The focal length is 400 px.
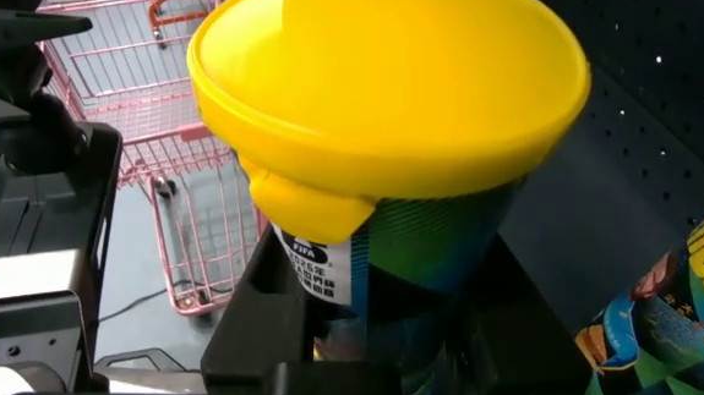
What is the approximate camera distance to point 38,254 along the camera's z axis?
427mm

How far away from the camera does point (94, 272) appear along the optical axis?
1.478ft

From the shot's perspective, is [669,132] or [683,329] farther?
[669,132]

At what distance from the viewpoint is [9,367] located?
37.2 cm

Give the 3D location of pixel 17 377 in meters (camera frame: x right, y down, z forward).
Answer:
(-0.310, 0.167, 0.364)

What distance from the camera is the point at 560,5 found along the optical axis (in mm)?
394

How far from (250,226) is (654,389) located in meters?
1.254

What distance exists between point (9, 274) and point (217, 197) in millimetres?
1038

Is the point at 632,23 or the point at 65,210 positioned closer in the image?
the point at 632,23

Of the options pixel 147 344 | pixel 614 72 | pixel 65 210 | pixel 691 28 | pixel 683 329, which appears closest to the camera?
pixel 683 329

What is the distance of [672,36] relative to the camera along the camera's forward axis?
0.292 metres

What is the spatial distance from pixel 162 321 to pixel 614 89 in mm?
1256

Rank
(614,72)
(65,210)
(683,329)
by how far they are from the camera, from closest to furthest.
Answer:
(683,329), (614,72), (65,210)

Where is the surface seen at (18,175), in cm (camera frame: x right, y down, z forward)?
(-41.2, -2.7, 47.9)

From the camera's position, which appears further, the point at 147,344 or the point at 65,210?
the point at 147,344

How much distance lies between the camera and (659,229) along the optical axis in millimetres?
309

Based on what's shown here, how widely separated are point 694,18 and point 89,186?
24.20 inches

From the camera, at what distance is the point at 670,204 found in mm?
309

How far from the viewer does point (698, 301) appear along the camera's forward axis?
0.155 m

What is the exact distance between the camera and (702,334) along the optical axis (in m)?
0.157

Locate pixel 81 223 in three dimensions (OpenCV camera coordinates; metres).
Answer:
(-0.319, 0.031, 0.460)

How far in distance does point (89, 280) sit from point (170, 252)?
91.2cm

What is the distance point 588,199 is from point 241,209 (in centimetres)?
121.0
